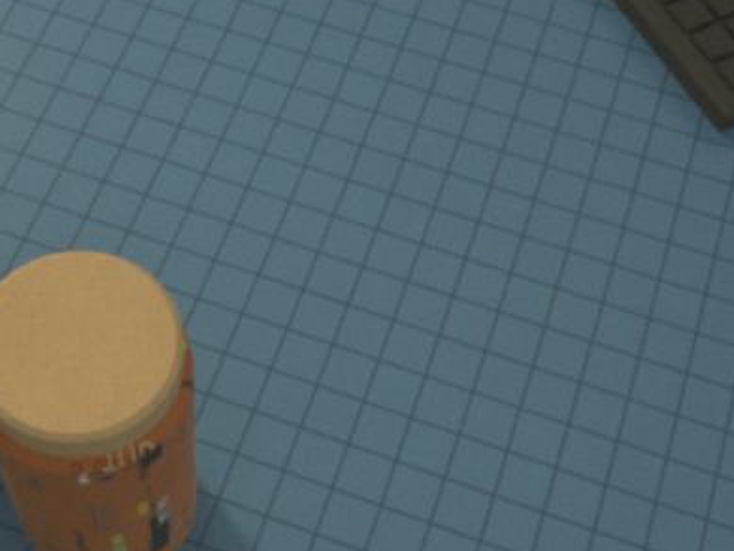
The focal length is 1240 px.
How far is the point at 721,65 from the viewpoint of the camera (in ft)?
1.95

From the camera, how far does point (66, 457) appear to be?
1.149ft

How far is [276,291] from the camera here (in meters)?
0.53

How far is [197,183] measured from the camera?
550mm

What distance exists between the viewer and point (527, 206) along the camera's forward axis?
1.848 ft
